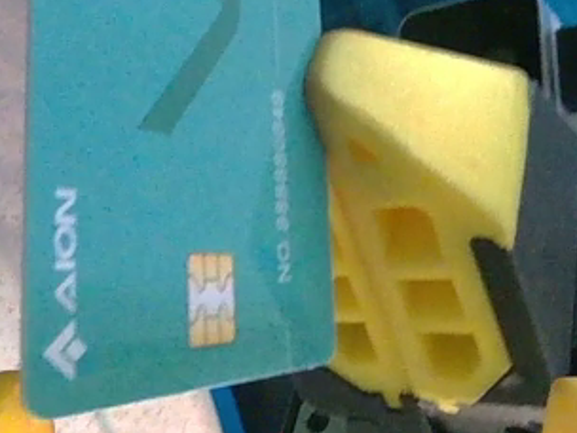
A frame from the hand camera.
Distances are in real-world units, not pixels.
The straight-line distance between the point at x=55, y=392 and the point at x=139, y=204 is 0.8 inches.
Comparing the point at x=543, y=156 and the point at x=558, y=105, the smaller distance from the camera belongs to the point at x=543, y=156.
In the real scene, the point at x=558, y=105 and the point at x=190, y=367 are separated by 5.5 inches, point to point.
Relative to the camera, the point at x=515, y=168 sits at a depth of 4.5 inches.
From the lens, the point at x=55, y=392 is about 2.9 inches away.
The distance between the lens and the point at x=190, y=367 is 3.4 inches.
